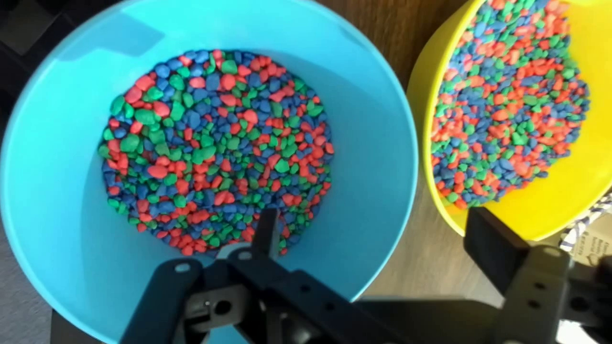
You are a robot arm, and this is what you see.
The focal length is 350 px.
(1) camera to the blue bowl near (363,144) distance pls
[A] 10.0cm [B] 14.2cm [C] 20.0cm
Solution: C
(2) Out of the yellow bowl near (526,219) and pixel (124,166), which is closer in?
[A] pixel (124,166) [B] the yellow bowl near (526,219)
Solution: A
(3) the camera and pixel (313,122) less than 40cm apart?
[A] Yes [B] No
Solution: A
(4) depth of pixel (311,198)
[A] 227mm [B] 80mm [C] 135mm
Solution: A
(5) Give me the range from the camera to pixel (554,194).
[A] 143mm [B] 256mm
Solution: B
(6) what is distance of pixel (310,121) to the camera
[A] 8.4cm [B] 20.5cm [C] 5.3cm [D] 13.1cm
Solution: B
